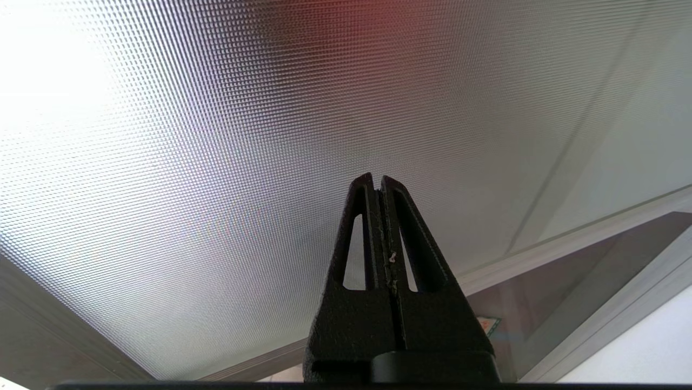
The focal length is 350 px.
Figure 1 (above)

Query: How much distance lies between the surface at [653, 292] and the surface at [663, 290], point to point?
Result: About 1.3 cm, straight-line.
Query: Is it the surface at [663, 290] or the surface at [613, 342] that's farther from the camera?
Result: The surface at [613, 342], it's more distant.
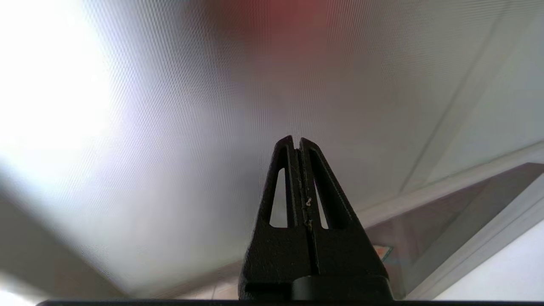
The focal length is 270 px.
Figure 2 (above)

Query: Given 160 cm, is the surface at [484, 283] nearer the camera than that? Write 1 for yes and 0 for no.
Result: 1
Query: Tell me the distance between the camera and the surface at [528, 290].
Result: Around 53.2 cm.
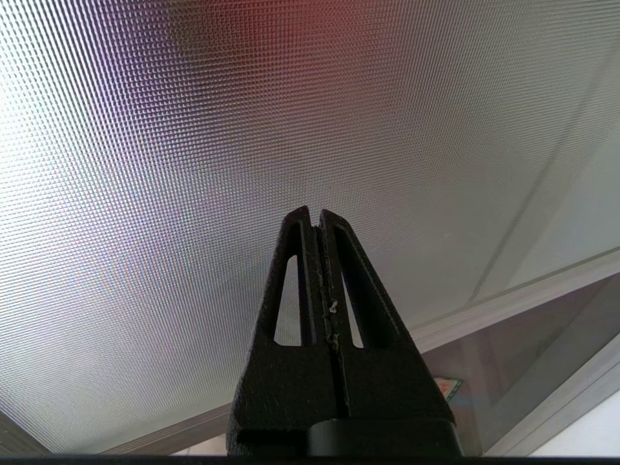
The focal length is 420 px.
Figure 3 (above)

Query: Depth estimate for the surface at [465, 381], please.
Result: Its depth is about 66.8 cm.
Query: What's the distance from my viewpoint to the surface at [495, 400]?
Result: Close to 72.5 cm.
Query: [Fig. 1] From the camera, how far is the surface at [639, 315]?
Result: Looks like 57.7 cm.
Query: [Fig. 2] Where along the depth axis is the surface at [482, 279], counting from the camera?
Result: Somewhere near 65.5 cm.
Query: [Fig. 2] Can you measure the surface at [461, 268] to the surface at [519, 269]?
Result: Best guess: 15.9 cm.
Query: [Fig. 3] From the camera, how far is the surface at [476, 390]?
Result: Depth: 69.6 cm.
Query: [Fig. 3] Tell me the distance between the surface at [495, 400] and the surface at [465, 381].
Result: Roughly 10.2 cm in a straight line.
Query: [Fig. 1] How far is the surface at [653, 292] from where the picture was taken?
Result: Its depth is about 52.4 cm.
